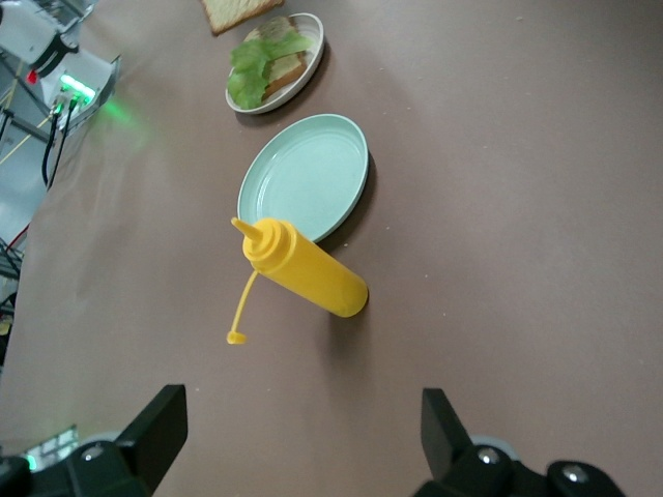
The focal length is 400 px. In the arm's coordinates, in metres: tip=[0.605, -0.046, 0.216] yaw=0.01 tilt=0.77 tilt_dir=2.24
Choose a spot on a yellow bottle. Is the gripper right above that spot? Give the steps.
Yellow bottle: pixel (282, 254)
Spot straight below the gripper: (453, 421)
Error right in the picture ≈ -0.079 m
Error up in the picture ≈ 0.118 m
Picture right, in the arm's axes = (cos(yaw), sin(yaw)) = (cos(0.01), sin(0.01)) = (1.000, 0.010)
Picture up, in the arm's axes = (-sin(yaw), cos(yaw)) = (-0.010, 1.000)
Move = error right × picture right + error up × picture up = -0.079 × (1.000, 0.010) + 0.118 × (-0.010, 1.000) = (-0.080, 0.117) m
New position = tip + move = (0.605, -0.046) + (-0.080, 0.117) = (0.525, 0.071) m
Length of the move = √((-0.080)² + 0.117²) = 0.142 m
Lined up (within 0.02 m)? 0.142 ≥ 0.02, so no
